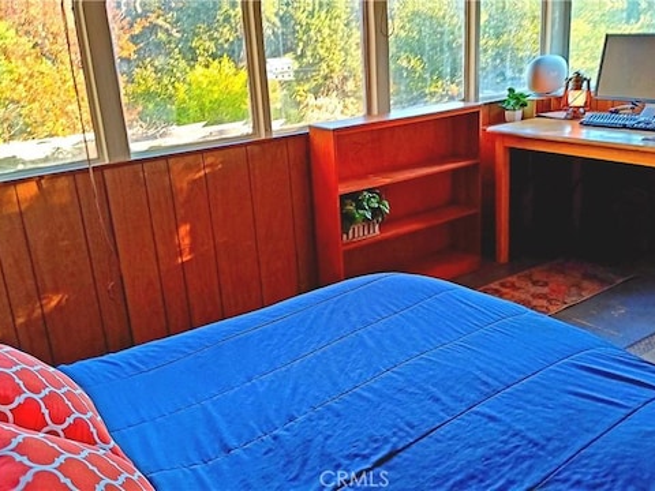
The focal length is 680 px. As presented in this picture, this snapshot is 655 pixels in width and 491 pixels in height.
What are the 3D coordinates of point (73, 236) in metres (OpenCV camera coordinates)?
(-1.01, -0.04, 2.73)

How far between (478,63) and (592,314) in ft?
5.33

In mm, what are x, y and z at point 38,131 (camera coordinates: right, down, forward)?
(-1110, -439, 2641)

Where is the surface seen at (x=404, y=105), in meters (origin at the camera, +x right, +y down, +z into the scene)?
(0.43, -0.77, 3.71)

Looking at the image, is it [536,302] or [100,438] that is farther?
[536,302]

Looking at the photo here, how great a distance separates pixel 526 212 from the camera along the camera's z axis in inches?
161

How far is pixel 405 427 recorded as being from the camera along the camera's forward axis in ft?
4.69

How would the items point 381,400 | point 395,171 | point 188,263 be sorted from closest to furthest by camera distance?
point 381,400 → point 188,263 → point 395,171

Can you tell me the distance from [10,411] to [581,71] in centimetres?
395

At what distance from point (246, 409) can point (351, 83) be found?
232 centimetres

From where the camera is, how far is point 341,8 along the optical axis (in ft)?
11.1

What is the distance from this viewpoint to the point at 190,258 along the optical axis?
3.04m

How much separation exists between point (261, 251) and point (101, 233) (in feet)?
2.50

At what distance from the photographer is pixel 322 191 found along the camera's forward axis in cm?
328

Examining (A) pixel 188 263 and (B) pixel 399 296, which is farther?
(A) pixel 188 263

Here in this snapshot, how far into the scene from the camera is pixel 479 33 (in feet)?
12.8

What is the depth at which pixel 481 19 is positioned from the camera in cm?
389

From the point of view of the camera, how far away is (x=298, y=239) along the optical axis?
3.38 metres

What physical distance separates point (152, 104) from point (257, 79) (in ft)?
1.69

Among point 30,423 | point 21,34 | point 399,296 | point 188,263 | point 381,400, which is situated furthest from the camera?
point 188,263

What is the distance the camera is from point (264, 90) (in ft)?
10.4

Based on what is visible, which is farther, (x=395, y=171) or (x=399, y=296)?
(x=395, y=171)

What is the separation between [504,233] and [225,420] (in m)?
2.78
